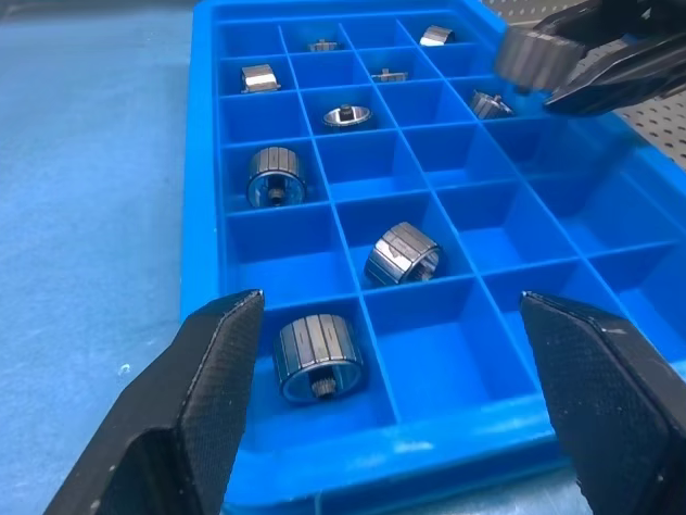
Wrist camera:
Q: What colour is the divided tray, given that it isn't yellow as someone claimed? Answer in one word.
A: Blue
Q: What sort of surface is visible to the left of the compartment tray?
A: A flat blue surface
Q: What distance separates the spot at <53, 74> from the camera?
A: The scene depth at the spot at <53, 74> is 37.4 cm.
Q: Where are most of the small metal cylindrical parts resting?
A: They are in the compartments of the blue divided tray.
